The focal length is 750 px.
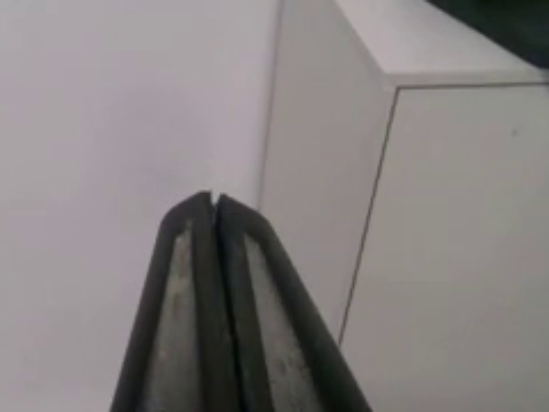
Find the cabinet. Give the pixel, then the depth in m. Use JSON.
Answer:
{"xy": [522, 243], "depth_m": 0.519}

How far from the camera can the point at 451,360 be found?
583 millimetres

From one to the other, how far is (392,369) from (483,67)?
24.5cm

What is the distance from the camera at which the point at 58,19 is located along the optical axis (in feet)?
2.036

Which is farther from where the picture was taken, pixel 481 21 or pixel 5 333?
pixel 5 333

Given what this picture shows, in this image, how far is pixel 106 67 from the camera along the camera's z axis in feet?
2.154

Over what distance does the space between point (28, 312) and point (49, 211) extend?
141mm

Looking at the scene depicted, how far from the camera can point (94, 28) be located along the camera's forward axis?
63.4 centimetres

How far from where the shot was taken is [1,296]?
2.540 feet

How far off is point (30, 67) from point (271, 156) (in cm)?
23.4

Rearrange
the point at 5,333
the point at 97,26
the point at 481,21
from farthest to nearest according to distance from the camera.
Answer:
the point at 5,333, the point at 97,26, the point at 481,21

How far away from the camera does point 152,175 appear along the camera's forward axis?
730 millimetres

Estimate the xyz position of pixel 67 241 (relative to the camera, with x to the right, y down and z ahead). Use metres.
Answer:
(-0.217, 0.036, 0.752)

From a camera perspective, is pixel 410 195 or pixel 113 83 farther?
pixel 113 83

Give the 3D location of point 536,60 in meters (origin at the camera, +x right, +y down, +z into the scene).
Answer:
(0.139, -0.078, 0.435)

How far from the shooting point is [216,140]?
0.724 m

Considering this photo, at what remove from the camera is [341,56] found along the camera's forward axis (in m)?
0.500
